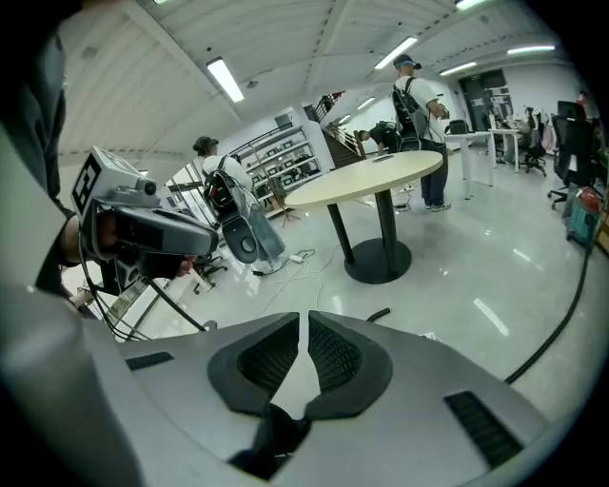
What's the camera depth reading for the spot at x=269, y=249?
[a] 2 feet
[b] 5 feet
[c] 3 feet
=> b
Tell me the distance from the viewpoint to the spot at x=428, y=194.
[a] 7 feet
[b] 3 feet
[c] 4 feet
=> c
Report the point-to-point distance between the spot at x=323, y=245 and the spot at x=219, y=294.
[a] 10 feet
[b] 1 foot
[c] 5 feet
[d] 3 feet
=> c
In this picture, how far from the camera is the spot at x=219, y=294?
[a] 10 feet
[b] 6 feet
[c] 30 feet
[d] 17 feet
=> b
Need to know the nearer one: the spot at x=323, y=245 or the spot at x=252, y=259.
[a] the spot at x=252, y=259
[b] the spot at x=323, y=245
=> a
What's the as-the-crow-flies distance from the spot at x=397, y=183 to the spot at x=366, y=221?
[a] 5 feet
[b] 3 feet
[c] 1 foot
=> a
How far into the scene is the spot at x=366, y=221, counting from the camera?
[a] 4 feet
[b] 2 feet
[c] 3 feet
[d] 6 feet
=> d
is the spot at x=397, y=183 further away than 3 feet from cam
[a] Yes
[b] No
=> b
